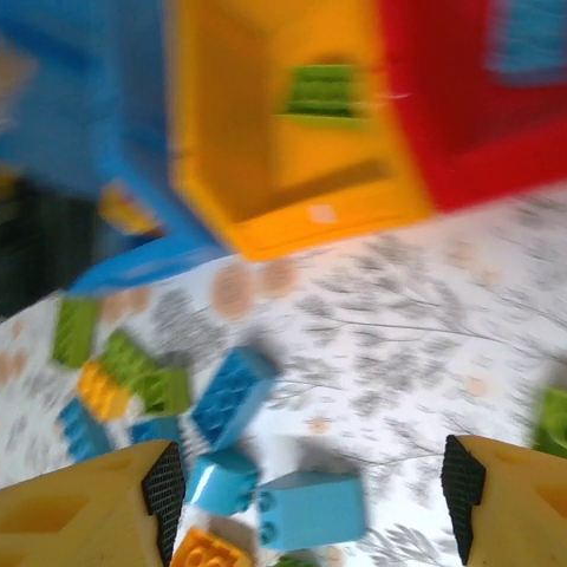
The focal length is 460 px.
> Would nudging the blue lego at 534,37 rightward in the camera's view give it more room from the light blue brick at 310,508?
yes
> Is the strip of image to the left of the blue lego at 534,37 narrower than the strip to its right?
no
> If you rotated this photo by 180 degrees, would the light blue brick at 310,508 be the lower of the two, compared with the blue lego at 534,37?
no
